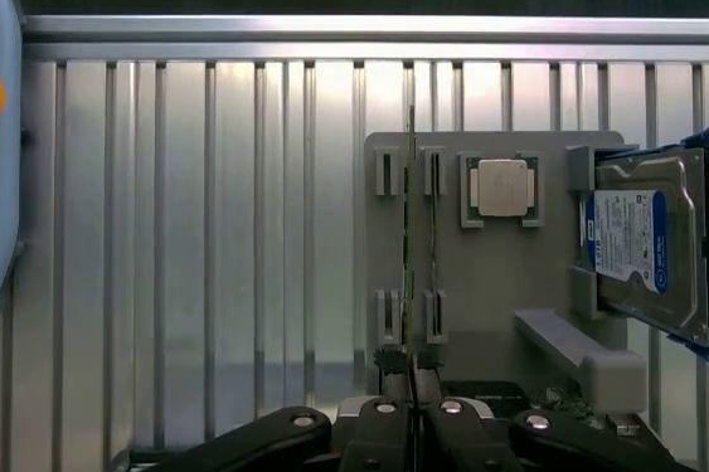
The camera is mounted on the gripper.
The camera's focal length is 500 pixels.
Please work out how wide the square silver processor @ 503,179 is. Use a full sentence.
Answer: The square silver processor @ 503,179 measures 3.9 centimeters across.
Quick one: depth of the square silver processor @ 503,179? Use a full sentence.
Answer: The square silver processor @ 503,179 is at a depth of 37.8 centimeters.
